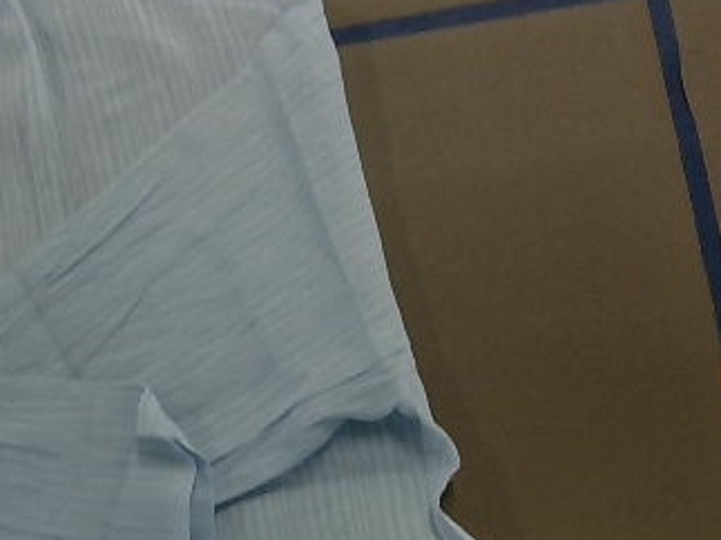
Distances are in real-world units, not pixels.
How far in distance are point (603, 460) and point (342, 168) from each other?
178mm

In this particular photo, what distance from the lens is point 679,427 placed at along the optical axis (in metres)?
0.459

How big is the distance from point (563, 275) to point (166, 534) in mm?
212

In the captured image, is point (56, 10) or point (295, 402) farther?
point (56, 10)

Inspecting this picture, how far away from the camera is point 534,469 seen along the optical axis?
0.456 m

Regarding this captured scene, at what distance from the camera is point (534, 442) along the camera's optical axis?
0.459 m

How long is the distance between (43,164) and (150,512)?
17.8 cm

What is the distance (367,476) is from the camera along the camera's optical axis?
1.479 feet

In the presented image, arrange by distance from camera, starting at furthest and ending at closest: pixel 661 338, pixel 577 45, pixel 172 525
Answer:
pixel 577 45 → pixel 661 338 → pixel 172 525

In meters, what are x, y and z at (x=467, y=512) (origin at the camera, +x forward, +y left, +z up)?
(0.452, -0.047, -0.106)

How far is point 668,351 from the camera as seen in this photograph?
0.468 meters

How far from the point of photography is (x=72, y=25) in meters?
0.518

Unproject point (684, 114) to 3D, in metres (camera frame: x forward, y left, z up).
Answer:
(0.495, -0.149, 0.071)

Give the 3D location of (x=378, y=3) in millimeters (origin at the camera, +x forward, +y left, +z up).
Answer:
(515, -8, 130)

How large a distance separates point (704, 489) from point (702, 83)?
18.7cm

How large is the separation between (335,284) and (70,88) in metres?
0.166

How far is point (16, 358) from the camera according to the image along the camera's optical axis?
0.474 meters

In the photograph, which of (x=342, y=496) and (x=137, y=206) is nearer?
(x=342, y=496)

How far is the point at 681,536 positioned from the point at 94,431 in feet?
0.853

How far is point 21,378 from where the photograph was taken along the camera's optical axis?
1.533ft

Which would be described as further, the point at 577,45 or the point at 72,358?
the point at 577,45

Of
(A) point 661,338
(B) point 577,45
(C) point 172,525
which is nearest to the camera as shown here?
(C) point 172,525

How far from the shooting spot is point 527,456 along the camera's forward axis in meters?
0.457
